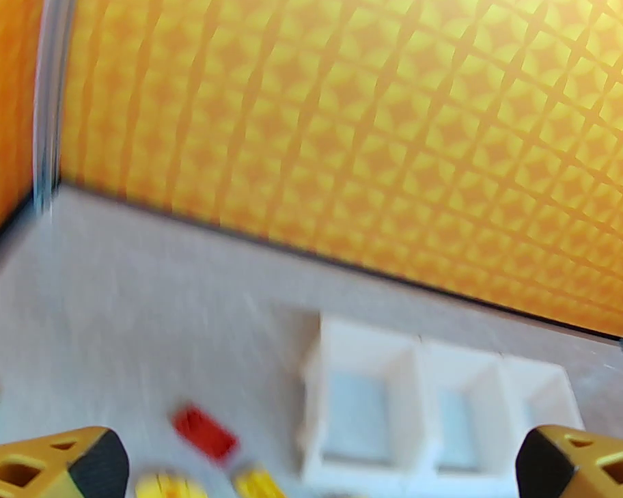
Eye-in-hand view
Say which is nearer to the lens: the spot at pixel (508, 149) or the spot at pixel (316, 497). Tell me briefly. Looks like the spot at pixel (316, 497).
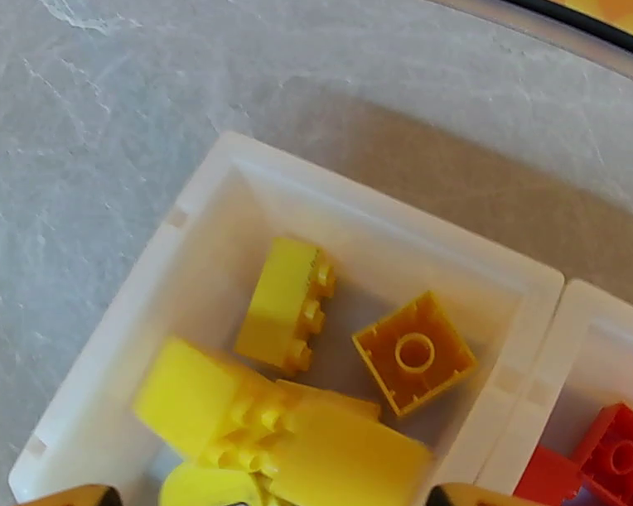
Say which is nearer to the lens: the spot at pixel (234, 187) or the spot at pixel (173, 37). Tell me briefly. Looks like the spot at pixel (234, 187).
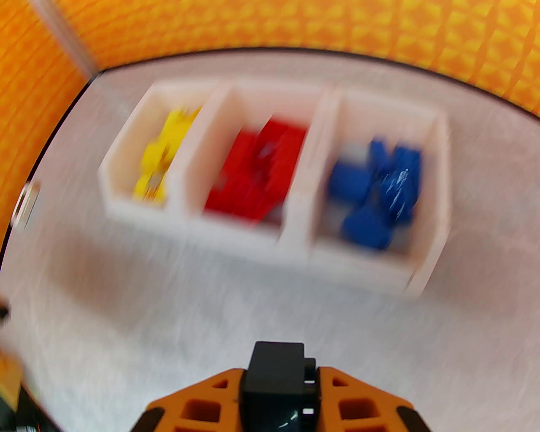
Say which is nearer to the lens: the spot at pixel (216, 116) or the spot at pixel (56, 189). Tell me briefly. Looks like the spot at pixel (216, 116).
